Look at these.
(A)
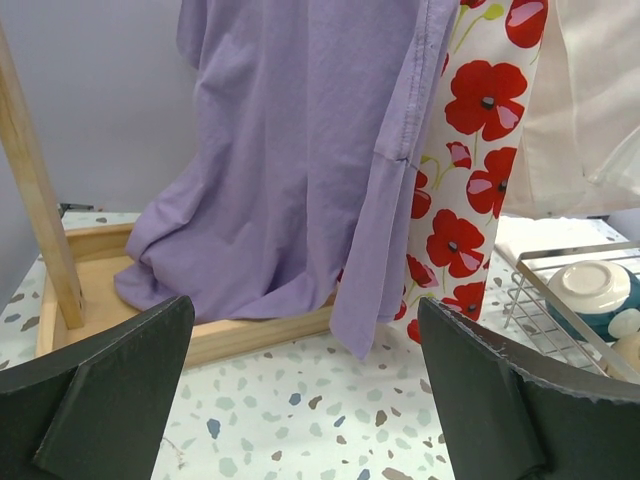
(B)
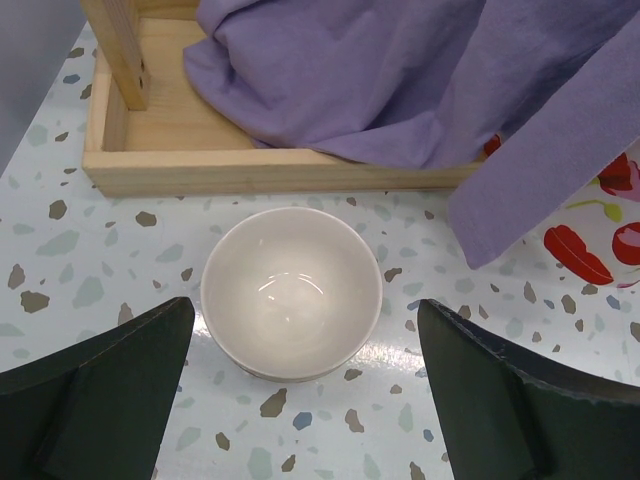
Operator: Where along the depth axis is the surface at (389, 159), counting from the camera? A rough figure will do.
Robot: Looks like 31 centimeters.
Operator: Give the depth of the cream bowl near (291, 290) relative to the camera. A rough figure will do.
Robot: I'd say 30 centimeters.
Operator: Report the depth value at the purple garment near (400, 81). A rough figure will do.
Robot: 29 centimeters from the camera.
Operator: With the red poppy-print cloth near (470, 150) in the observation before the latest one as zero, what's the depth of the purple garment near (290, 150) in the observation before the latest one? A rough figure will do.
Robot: Something like 6 centimeters.
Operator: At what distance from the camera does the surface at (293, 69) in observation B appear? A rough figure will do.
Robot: The surface at (293, 69) in observation B sits about 35 centimeters away.
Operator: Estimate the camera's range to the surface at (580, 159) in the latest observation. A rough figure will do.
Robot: Looks like 16 centimeters.
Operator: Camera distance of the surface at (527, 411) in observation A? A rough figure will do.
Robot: I'd say 7 centimeters.
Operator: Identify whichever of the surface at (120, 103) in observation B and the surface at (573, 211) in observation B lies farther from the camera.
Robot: I think the surface at (120, 103) in observation B.
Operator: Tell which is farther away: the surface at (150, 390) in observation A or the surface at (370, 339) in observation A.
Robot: Looks like the surface at (370, 339) in observation A.
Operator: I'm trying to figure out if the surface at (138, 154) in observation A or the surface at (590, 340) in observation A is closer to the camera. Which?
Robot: The surface at (590, 340) in observation A, it seems.
